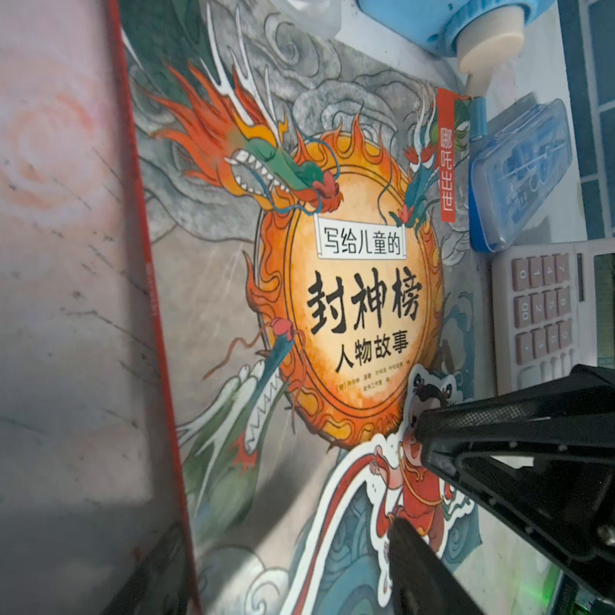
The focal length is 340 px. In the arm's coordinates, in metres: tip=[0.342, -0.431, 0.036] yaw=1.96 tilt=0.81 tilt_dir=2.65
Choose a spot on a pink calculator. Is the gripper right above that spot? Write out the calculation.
Pink calculator: pixel (562, 302)
Spot straight below the gripper: (247, 508)
Gap right in the picture ≈ 0.239 m
Gap up in the picture ≈ 0.073 m
Picture right, in the arm's axes = (cos(yaw), sin(yaw)) = (cos(1.96), sin(1.96)) = (-0.379, 0.925)
Picture up, in the arm's axes = (-sin(yaw), cos(yaw)) = (-0.925, -0.379)
Move = gap right × picture right + gap up × picture up = 0.239 × (-0.379, 0.925) + 0.073 × (-0.925, -0.379) = (-0.158, 0.193) m
Target = tip + move = (0.342, -0.431) + (-0.158, 0.193) = (0.184, -0.238) m
Length of the move = √((-0.158)² + 0.193²) = 0.249 m
Lined up (within 0.02 m)? 0.249 ≥ 0.02, so no
